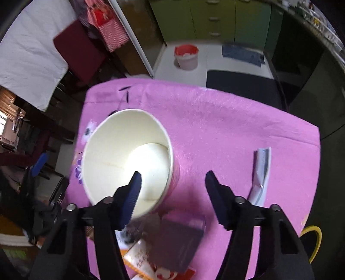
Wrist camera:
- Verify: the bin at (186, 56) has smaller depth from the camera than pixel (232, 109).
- No
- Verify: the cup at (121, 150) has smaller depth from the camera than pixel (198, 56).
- Yes
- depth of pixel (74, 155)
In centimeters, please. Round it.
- 32 cm
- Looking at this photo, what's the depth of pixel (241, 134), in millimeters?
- 223 mm
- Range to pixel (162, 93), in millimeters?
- 279 mm
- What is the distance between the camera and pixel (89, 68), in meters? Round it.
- 0.90 m
